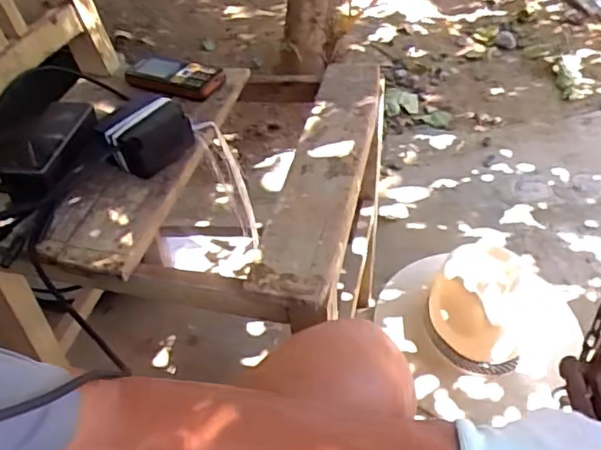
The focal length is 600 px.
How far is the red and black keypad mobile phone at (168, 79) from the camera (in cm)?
75.8
